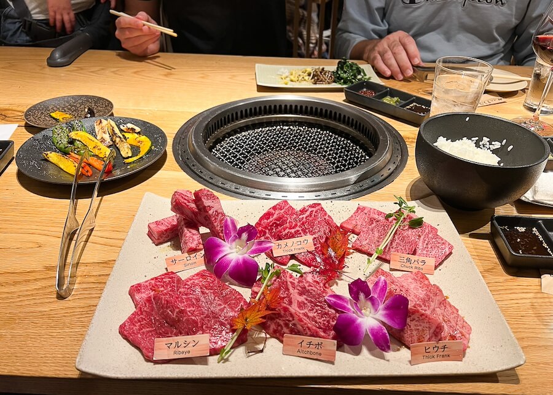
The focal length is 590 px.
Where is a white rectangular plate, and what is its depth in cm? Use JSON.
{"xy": [271, 362], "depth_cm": 55.5}
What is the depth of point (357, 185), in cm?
80.4
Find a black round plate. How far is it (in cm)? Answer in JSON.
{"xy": [58, 175], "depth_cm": 79.5}
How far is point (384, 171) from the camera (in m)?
0.838
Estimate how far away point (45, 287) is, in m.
0.642
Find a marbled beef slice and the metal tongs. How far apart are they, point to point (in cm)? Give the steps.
Marbled beef slice: pixel (185, 313), depth ≈ 58.5 cm
Metal tongs: pixel (78, 229), depth ≈ 71.3 cm
Offset in the image plane ≈ 16.7 cm
Depth offset = 71.3 - 58.5 = 12.8 cm
Straight-line distance = √(offset in the image plane² + depth offset²) = √(16.7² + 12.8²) = 21.0 cm
